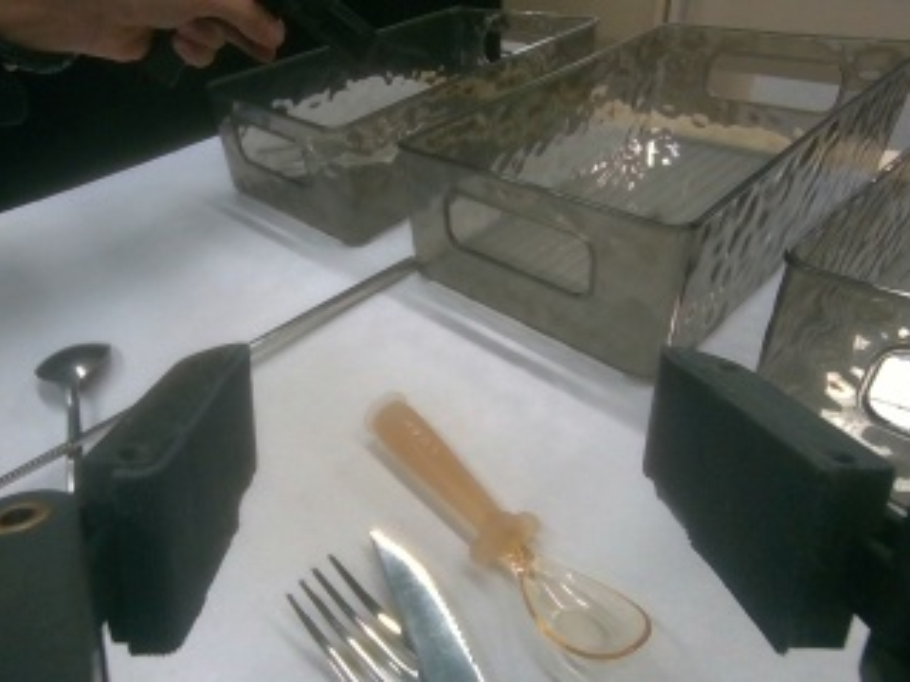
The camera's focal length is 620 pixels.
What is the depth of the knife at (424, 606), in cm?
19.3
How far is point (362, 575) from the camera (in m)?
0.209
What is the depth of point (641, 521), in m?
0.213
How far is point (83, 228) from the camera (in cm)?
44.9
